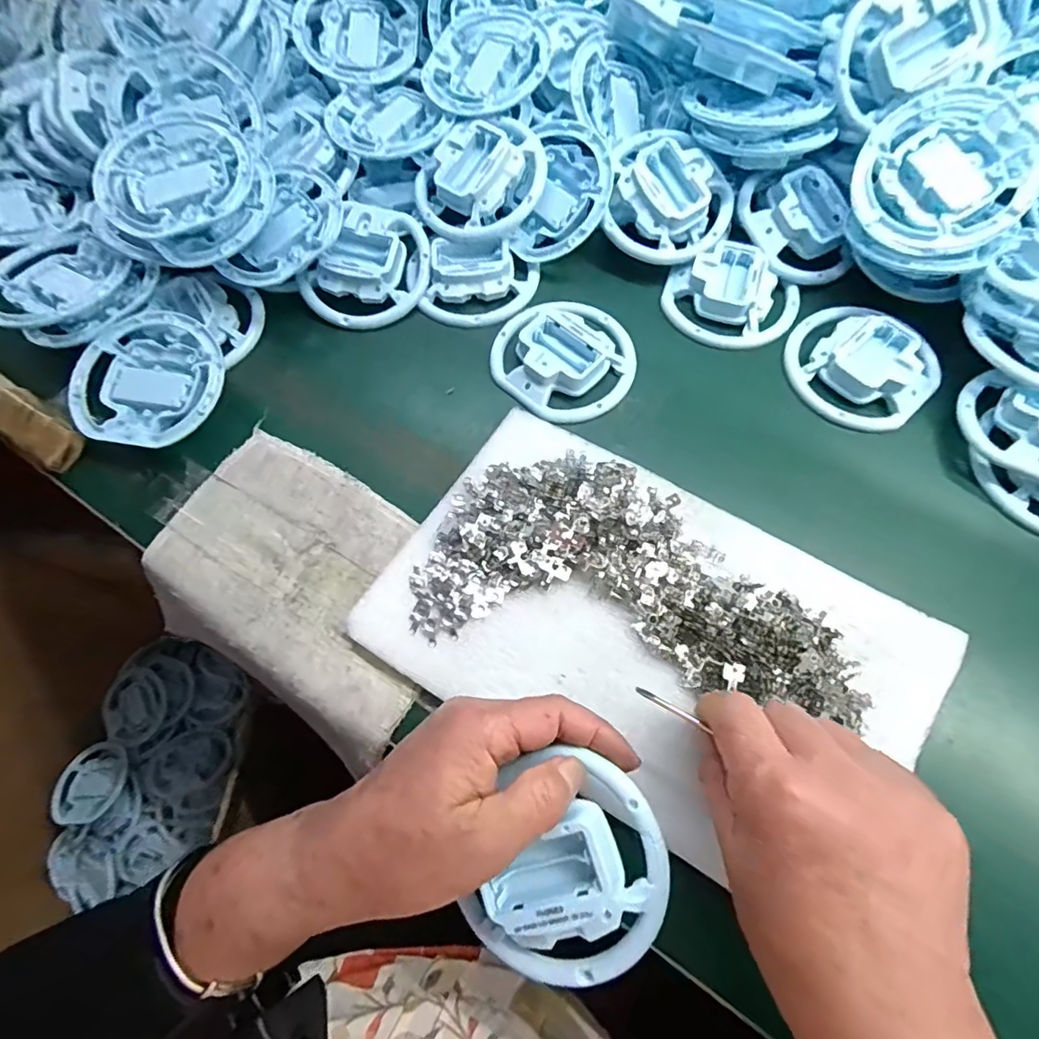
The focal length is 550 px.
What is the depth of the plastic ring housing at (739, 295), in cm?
40.5
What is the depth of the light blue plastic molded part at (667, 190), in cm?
41.2
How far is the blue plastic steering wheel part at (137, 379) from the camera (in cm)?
38.5
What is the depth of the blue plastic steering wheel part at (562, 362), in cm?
39.2
